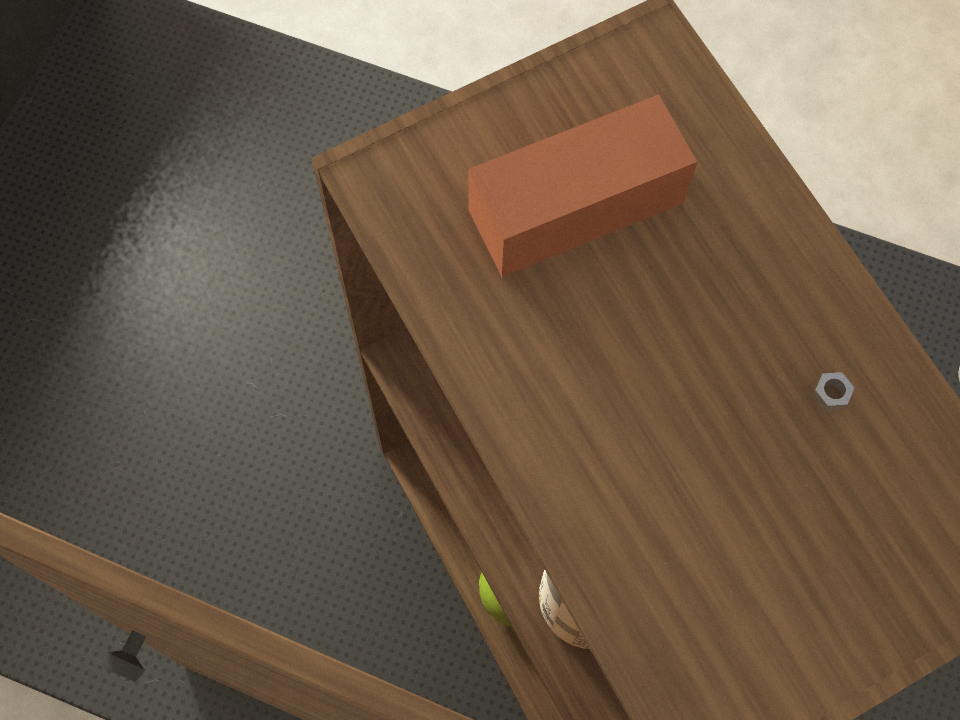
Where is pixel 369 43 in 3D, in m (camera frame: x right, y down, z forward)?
(-0.180, -0.516, 2.084)

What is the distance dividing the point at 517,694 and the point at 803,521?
20.60 inches

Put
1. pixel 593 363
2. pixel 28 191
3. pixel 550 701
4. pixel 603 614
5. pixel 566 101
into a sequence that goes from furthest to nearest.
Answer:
1. pixel 28 191
2. pixel 550 701
3. pixel 566 101
4. pixel 593 363
5. pixel 603 614

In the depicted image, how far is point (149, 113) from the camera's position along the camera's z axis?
49.38 inches

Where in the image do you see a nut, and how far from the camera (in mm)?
(836,382), 604 mm

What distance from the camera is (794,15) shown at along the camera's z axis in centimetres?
210.8

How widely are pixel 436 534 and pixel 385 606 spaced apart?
0.244ft

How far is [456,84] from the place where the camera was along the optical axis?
2.058 m

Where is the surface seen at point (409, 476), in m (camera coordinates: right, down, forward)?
(-0.062, 0.102, 1.119)

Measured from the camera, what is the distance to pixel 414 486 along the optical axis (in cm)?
111.5

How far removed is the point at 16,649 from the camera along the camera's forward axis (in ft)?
3.517

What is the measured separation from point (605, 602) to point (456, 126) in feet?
0.831

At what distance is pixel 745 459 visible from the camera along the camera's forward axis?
59.6cm

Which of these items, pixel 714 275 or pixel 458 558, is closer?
pixel 714 275

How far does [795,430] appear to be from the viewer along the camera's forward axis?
23.65 inches

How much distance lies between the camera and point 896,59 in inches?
81.85

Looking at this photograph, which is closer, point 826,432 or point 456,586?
point 826,432

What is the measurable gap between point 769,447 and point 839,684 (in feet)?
0.362
